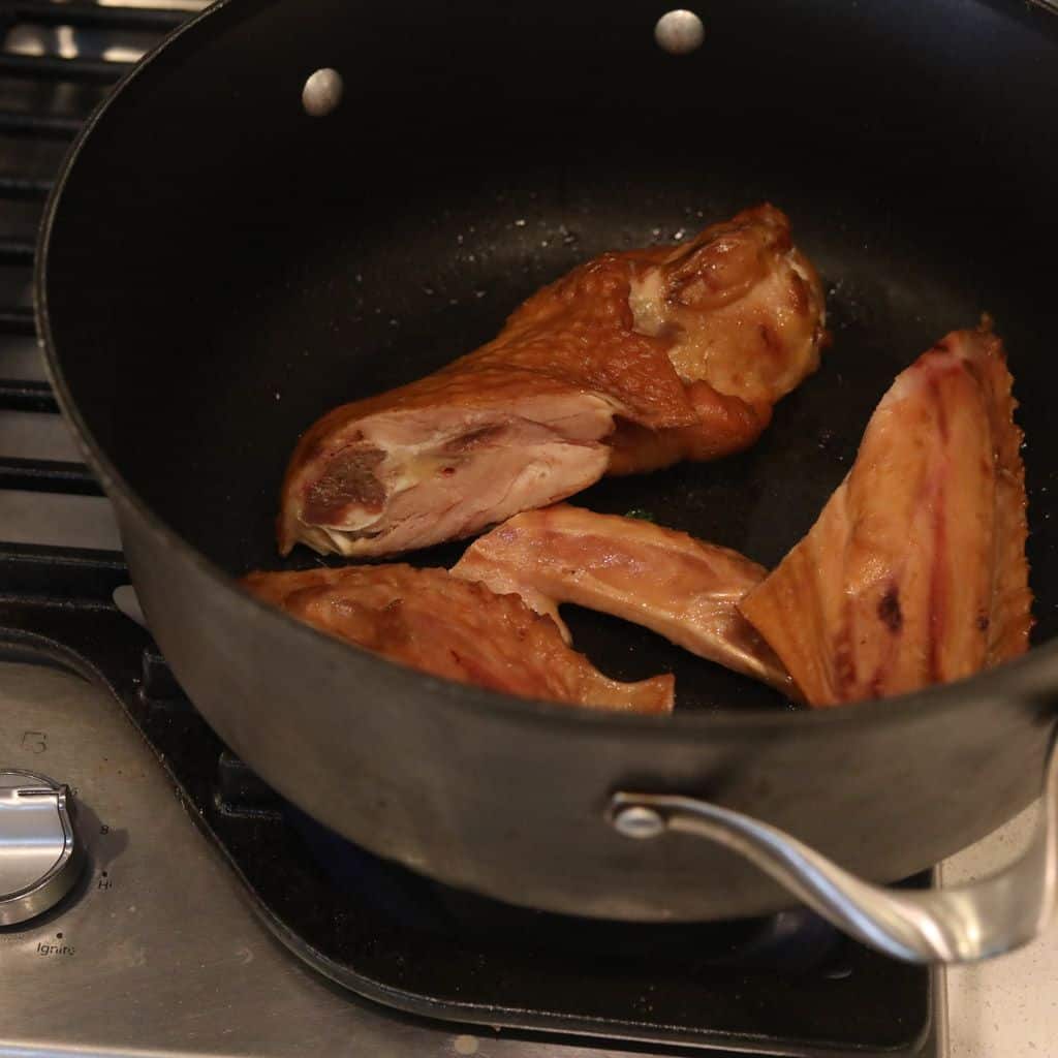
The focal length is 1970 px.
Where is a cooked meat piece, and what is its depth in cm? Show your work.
Position in the image: (570, 393)
Endpoints: (278, 528), (816, 278)
Apparent size = sqrt((816 - 278)**2 + (528 - 278)**2) = 593 px
Physical size ~ 15.5 cm
Distance = focal length * physical size / apparent size = 1970 * 15.5 / 593 = 51.5 cm
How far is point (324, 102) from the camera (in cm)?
53.6
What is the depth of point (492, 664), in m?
0.453
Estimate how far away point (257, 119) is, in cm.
51.9
